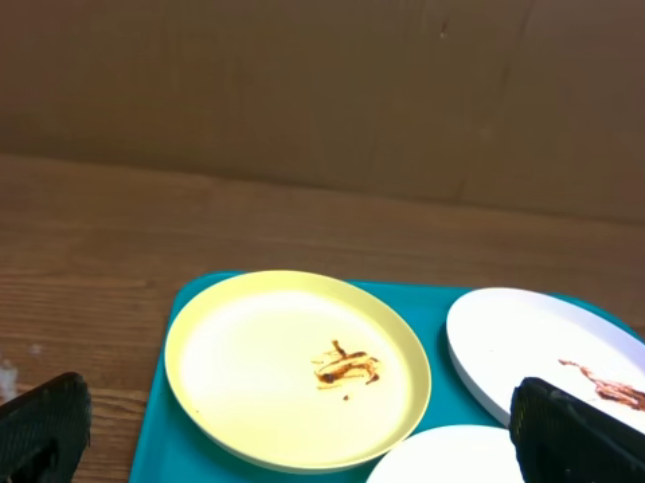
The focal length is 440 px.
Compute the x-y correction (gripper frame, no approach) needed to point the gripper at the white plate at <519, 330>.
Right: 19.6 cm, then down: 17.1 cm.

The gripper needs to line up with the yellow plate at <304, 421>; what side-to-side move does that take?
Right: 0.2 cm.

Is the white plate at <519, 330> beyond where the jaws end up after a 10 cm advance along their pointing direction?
Yes.

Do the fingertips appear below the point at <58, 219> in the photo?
Yes.

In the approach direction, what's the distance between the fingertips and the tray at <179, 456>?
9.8 cm.

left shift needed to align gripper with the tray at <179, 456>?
Yes.

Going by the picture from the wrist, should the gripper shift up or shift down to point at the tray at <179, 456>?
Down.

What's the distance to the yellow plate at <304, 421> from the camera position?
27.7 cm.

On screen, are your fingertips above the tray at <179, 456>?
Yes.

